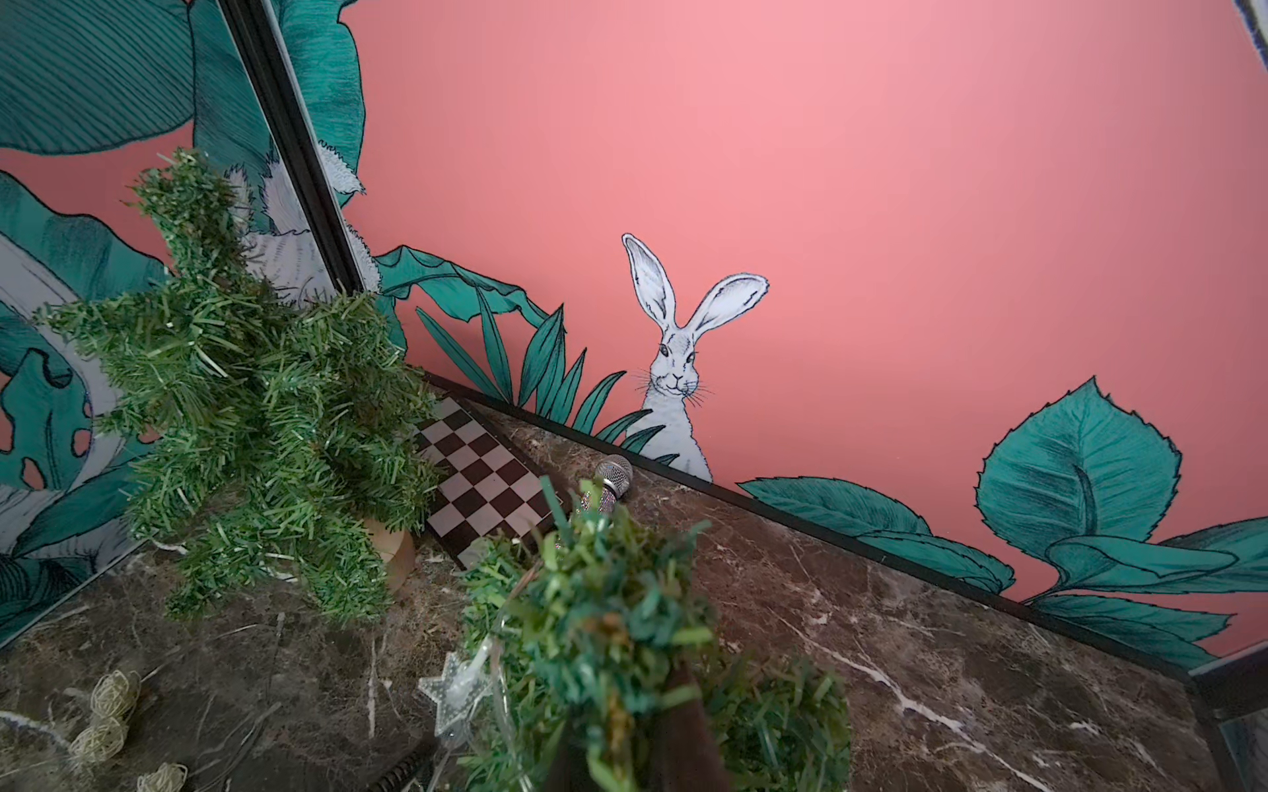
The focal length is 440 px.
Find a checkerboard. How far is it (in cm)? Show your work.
Position in the image: (491, 499)
Edge pixels: (436, 535), (508, 447)
Apparent span = √((508 - 436)² + (535 - 447)²) = 114 px
Real span ≈ 13.5 cm
Distance = focal length · real span / apparent span = 440 · 13.5 / 114 = 52.1 cm
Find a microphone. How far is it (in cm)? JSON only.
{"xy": [618, 471], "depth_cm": 57.0}
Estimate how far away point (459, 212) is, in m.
0.565
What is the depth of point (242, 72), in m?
0.519
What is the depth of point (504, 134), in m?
0.484
